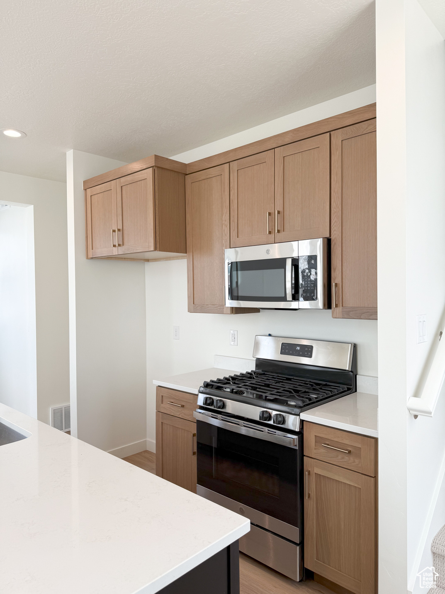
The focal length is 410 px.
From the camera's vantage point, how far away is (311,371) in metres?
2.57

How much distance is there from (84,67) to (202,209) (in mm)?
1109

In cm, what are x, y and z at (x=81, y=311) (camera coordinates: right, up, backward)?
(-116, -12, -340)

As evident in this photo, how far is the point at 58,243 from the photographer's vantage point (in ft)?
13.8

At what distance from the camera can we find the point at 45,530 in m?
0.98

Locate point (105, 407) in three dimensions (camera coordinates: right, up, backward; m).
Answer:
(-1.01, -0.95, -3.56)

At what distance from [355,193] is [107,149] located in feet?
7.20

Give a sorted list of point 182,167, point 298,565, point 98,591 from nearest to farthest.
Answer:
point 98,591 → point 298,565 → point 182,167

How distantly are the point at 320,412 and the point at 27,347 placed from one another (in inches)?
132

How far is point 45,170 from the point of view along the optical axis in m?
3.85

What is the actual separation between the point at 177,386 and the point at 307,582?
1.27 m

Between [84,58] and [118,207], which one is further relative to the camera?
[118,207]

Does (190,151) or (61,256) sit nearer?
(190,151)

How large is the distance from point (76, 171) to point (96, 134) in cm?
47

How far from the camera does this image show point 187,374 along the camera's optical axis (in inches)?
118

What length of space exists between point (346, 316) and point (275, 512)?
1060 millimetres

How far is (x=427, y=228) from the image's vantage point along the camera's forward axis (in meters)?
1.80

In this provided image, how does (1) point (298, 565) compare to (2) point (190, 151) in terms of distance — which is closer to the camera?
(1) point (298, 565)

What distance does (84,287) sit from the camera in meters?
3.43

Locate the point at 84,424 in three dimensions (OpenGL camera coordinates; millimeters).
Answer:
(-1135, -1043, -3385)

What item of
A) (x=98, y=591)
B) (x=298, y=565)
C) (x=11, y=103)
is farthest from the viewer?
(x=11, y=103)

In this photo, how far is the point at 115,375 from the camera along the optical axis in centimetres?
365

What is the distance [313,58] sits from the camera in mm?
2082
